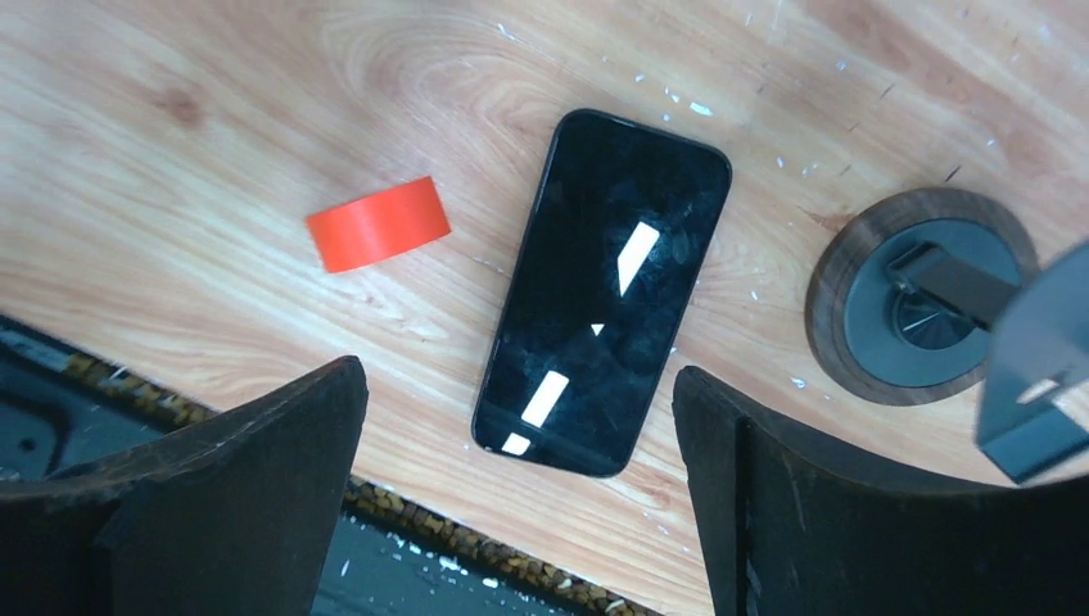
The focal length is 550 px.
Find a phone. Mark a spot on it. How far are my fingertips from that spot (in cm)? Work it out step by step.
Where the fingertips would meet: pixel (516, 371), depth: about 14.9 cm
Phone: pixel (633, 189), depth: about 21.1 cm
Ahead = object depth - fingertip depth = 21.1 - 14.9 = 6.2 cm
Right of the fingertips: about 4.2 cm
Down from the fingertips: about -6.2 cm
Straight-line distance = sqrt(ahead^2 + right^2 + down^2) = sqrt(6.2^2 + 4.2^2 + (-6.2)^2) = 9.7 cm
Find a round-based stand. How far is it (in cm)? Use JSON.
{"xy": [898, 347], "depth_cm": 22.7}
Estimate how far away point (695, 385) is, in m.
0.125
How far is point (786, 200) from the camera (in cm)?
22.0
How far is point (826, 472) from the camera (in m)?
0.072
